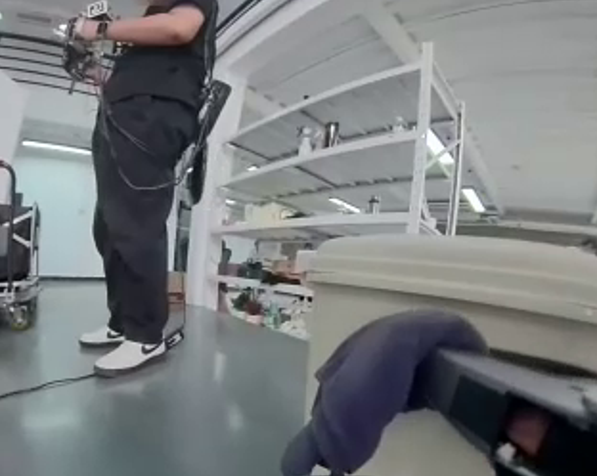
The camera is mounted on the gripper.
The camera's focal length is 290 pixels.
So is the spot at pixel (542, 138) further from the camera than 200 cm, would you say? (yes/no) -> Yes
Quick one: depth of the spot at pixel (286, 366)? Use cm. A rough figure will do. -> Roughly 112 cm from the viewpoint.
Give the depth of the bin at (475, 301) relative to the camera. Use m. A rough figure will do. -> It's roughly 0.15 m from the lens.
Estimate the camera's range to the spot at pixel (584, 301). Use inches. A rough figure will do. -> Looks like 5 in.
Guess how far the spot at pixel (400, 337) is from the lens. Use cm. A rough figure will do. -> Maybe 13 cm.
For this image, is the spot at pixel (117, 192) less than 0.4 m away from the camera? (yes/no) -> No
